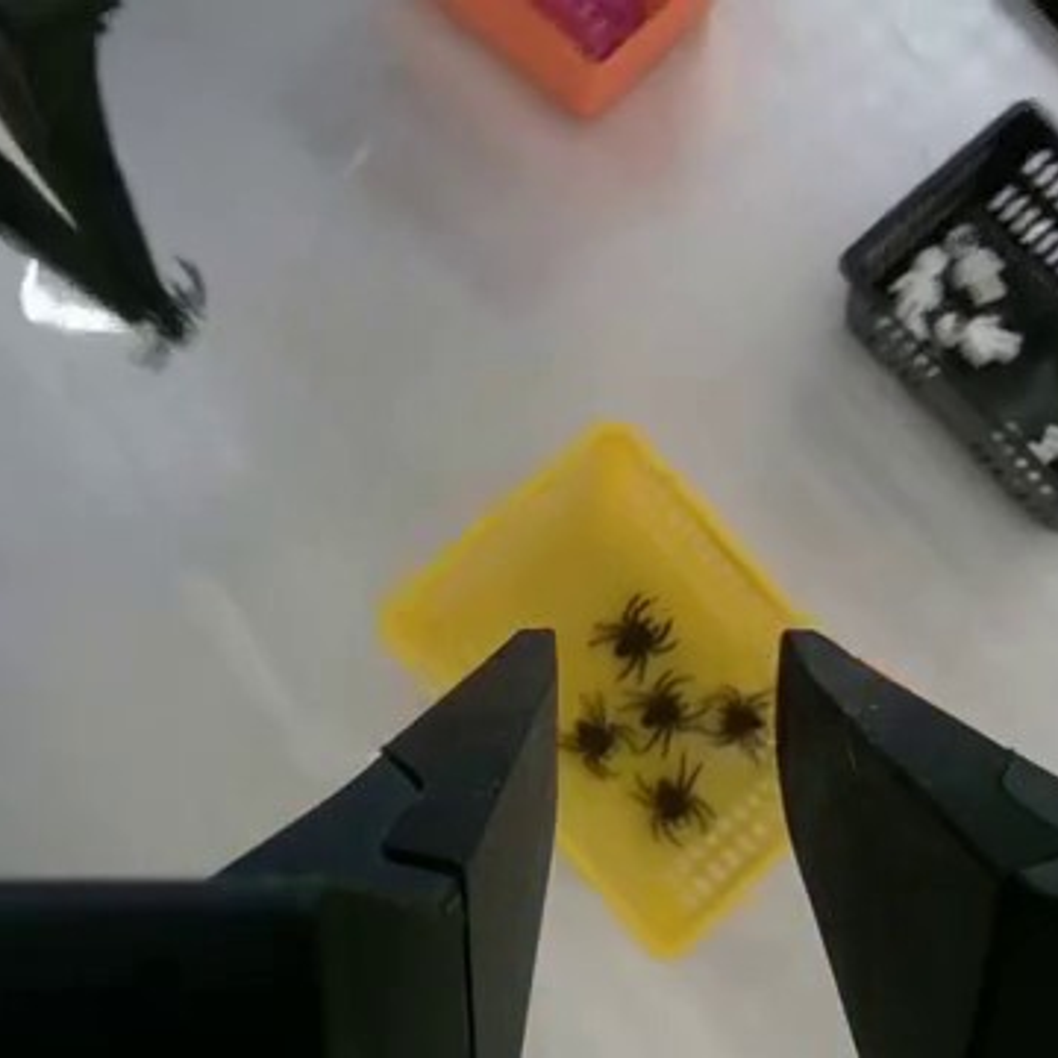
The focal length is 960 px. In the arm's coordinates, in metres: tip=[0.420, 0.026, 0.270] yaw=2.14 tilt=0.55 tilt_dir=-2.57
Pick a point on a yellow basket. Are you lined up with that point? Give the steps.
Yellow basket: pixel (630, 706)
Going straight down, the gripper lands at: (626, 708)
Error right in the image ≈ 0.002 m
Error up in the image ≈ 0.001 m
Image right, in the arm's axes = (cos(yaw), sin(yaw)) = (cos(2.14), sin(2.14)) = (-0.539, 0.842)
Image up, in the arm's axes = (-sin(yaw), cos(yaw)) = (-0.842, -0.539)
Move = error right × image right + error up × image up = 0.002 × (-0.539, 0.842) + 0.001 × (-0.842, -0.539) = (-0.002, 0.001) m
New position = tip + move = (0.420, 0.026) + (-0.002, 0.001) = (0.418, 0.027) m
Length of the move = √((-0.002)² + 0.001²) = 0.002 m
Lined up (within 0.02 m)? 0.002 < 0.02, so yes
